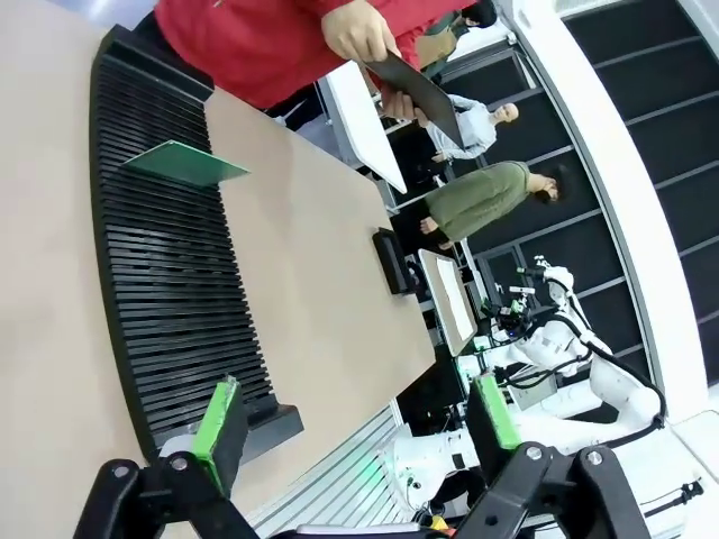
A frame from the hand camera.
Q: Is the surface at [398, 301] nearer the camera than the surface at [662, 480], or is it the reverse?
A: surface at [398, 301]
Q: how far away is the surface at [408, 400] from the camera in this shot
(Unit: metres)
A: 2.09
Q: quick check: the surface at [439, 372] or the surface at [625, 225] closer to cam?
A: surface at [439, 372]
